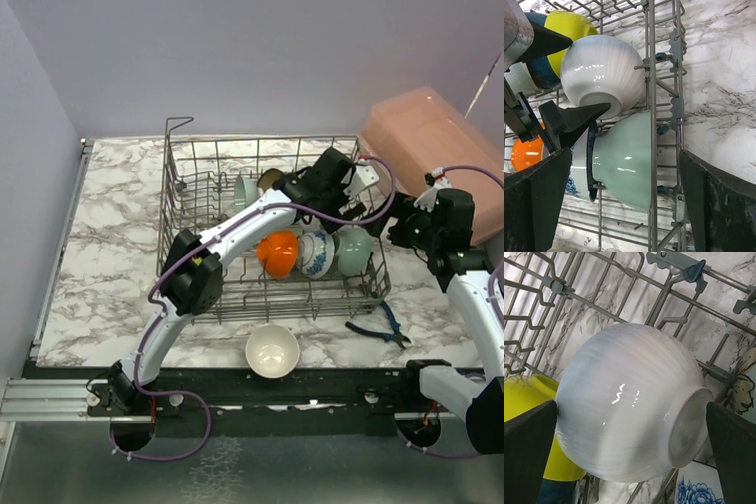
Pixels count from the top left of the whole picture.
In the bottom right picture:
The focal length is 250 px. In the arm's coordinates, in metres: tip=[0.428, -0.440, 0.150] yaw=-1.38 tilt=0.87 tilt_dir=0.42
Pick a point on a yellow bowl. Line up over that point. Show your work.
Yellow bowl: pixel (504, 404)
Going straight down, the gripper lands at: (631, 407)
Offset right in the picture ≈ -0.101 m
Offset up in the picture ≈ -0.003 m
Picture right, in the arm's axes = (cos(yaw), sin(yaw)) = (cos(-1.38), sin(-1.38)) = (0.190, -0.982)
Picture up, in the arm's axes = (-sin(yaw), cos(yaw)) = (0.982, 0.190)
Move = offset right × picture right + offset up × picture up = -0.101 × (0.190, -0.982) + (-0.003) × (0.982, 0.190) = (-0.022, 0.099) m
Target = tip + move = (0.428, -0.440) + (-0.022, 0.099) = (0.406, -0.341) m
Distance to move = √((-0.022)² + 0.099²) = 0.101 m
Lined up before the move (within 0.02 m)? 0.101 ≥ 0.02, so no
